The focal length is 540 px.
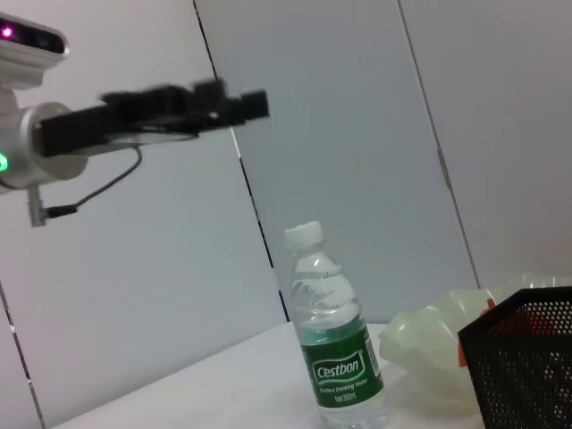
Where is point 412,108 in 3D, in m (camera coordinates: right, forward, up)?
(0.141, 0.637, 0.126)

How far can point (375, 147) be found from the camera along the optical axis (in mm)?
697

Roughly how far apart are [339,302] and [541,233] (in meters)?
0.242

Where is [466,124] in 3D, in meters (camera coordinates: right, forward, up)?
(0.188, 0.588, 0.098)

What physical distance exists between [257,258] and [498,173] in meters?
0.476

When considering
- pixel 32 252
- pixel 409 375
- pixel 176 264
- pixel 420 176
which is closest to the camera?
pixel 409 375

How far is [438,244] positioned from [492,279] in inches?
2.96

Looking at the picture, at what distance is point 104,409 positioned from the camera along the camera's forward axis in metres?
0.745

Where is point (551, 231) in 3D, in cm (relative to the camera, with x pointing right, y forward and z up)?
(25.8, 54.2, -1.5)

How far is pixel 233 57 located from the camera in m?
0.893

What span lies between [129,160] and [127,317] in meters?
0.243

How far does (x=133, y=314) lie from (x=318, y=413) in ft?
1.335

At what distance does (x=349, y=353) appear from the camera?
1.459 feet

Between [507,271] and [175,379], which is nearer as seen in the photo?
[507,271]

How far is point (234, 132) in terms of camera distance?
945 mm

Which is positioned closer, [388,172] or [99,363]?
[388,172]

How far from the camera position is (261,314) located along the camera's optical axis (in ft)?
3.057

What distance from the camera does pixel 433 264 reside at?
670mm

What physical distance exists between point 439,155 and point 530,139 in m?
0.110

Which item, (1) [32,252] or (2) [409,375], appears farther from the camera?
(1) [32,252]

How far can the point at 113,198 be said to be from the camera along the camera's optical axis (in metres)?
0.830

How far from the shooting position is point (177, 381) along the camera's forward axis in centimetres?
78.3

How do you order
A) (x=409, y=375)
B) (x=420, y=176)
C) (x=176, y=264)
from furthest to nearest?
(x=176, y=264) > (x=420, y=176) > (x=409, y=375)
